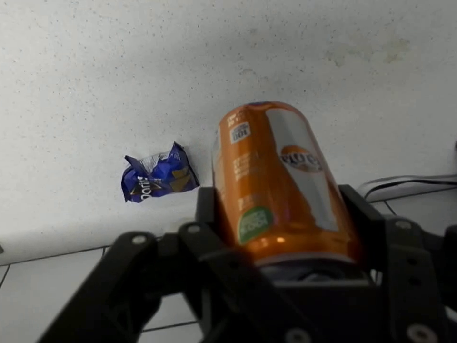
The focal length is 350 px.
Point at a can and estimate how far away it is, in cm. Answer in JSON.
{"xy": [265, 161], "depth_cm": 14.4}
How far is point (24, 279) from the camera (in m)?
0.694
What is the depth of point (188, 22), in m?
0.494
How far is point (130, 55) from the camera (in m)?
0.512
